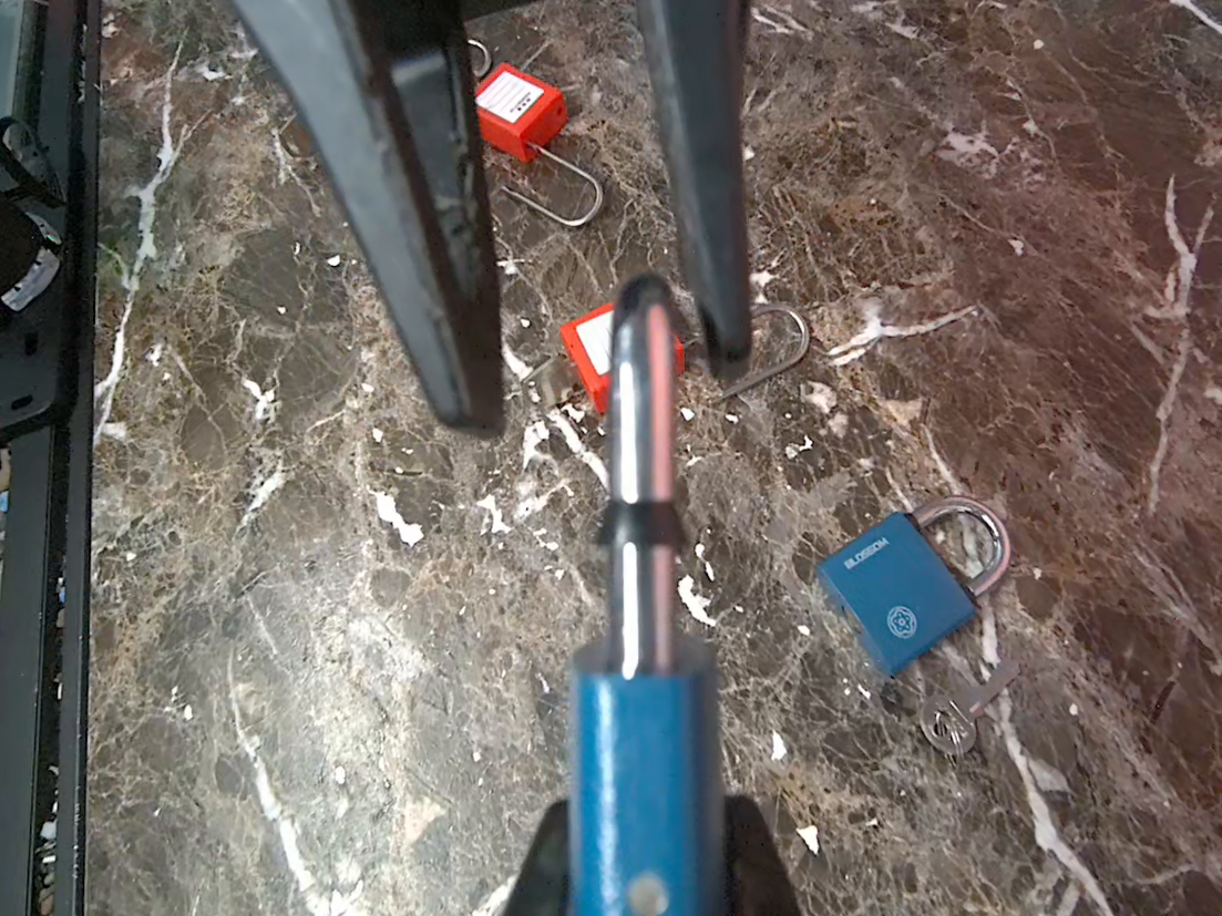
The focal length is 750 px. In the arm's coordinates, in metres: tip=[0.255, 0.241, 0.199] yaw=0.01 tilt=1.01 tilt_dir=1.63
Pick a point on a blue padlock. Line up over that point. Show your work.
Blue padlock: pixel (640, 750)
Spot straight below the gripper: (633, 838)
Offset right in the image ≈ 0.005 m
Offset up in the image ≈ 0.003 m
Image right, in the arm's axes = (cos(yaw), sin(yaw)) = (cos(0.01), sin(0.01)) = (1.000, 0.010)
Image up, in the arm's axes = (-sin(yaw), cos(yaw)) = (-0.010, 1.000)
Move = offset right · image right + offset up · image up = 0.005 · (1.000, 0.010) + 0.003 · (-0.010, 1.000) = (0.005, 0.003) m
Goal = tip + move = (0.255, 0.241) + (0.005, 0.003) = (0.260, 0.244) m
Length of the move = √(0.005² + 0.003²) = 0.006 m
Already lined up (within 0.02 m)? 0.006 < 0.02, so yes
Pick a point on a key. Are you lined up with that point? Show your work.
Key: pixel (956, 714)
Spot straight below the gripper: (633, 838)
Offset right in the image ≈ 0.099 m
Offset up in the image ≈ 0.043 m
Image right, in the arm's axes = (cos(yaw), sin(yaw)) = (cos(0.01), sin(0.01)) = (1.000, 0.010)
Image up, in the arm's axes = (-sin(yaw), cos(yaw)) = (-0.010, 1.000)
Move = offset right · image right + offset up · image up = 0.099 · (1.000, 0.010) + 0.043 · (-0.010, 1.000) = (0.099, 0.044) m
Goal = tip + move = (0.255, 0.241) + (0.099, 0.044) = (0.354, 0.285) m
Length of the move = √(0.099² + 0.044²) = 0.108 m
Lined up (within 0.02 m)? 0.108 ≥ 0.02, so no
